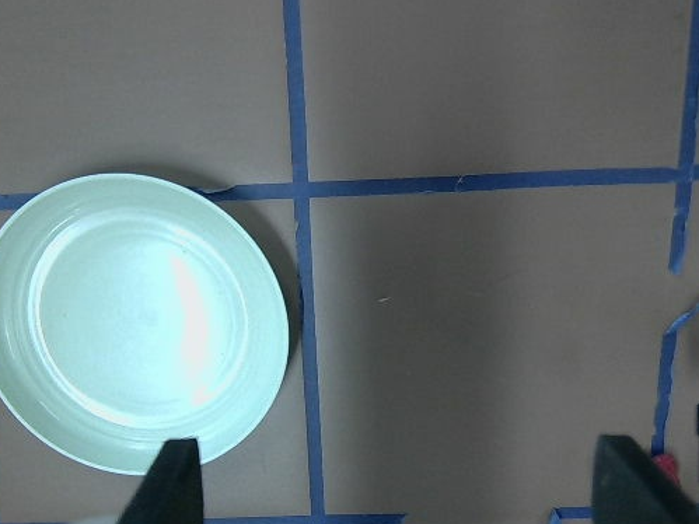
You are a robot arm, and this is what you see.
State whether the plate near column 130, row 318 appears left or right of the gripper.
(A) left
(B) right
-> (A) left
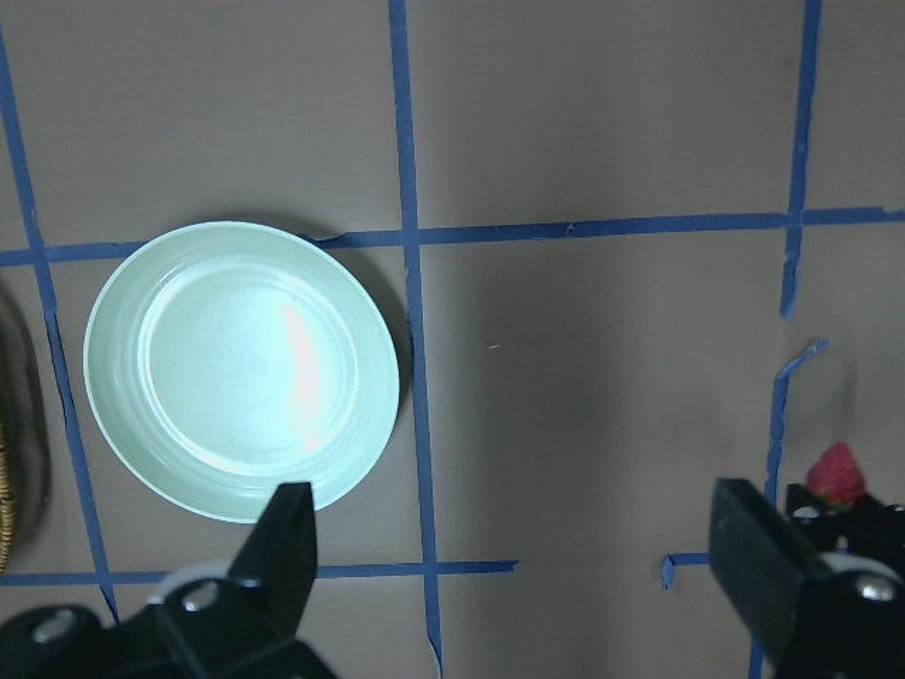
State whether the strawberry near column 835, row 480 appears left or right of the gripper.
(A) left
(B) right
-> (B) right
